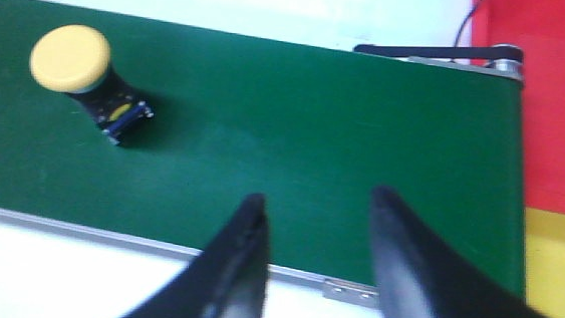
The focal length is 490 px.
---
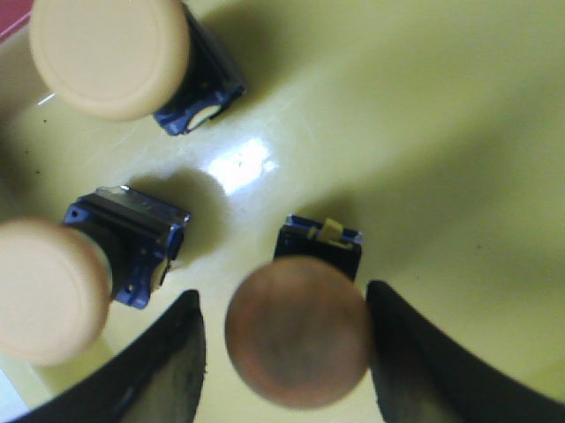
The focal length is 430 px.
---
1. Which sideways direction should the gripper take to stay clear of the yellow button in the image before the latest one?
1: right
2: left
1: right
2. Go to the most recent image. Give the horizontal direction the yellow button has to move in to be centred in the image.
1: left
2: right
2: right
